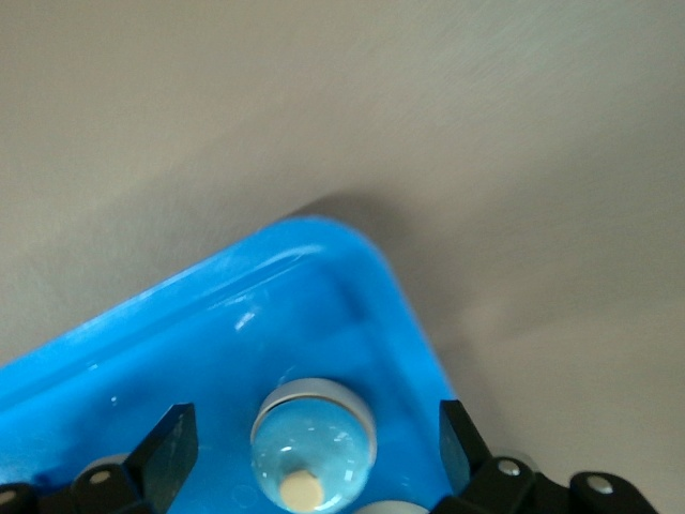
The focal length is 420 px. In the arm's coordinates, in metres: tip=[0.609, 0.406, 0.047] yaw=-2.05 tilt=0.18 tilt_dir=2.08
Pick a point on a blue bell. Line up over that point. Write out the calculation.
Blue bell: at (313, 439)
Spot straight below the gripper: (331, 351)
Offset right in the image ≈ -0.005 m
Offset up in the image ≈ -0.026 m
Image right, in the arm's axes = (cos(yaw), sin(yaw)) = (cos(-2.05), sin(-2.05)) = (-0.461, -0.887)
Image up, in the arm's axes = (-sin(yaw), cos(yaw)) = (0.887, -0.461)
Move = offset right × image right + offset up × image up = -0.005 × (-0.461, -0.887) + (-0.026) × (0.887, -0.461) = (-0.021, 0.016) m
Target = tip + move = (0.609, 0.406) + (-0.021, 0.016) = (0.588, 0.422) m
Distance to move = √((-0.021)² + 0.016²) = 0.026 m
Lined up already (within 0.02 m)? 0.026 ≥ 0.02, so no
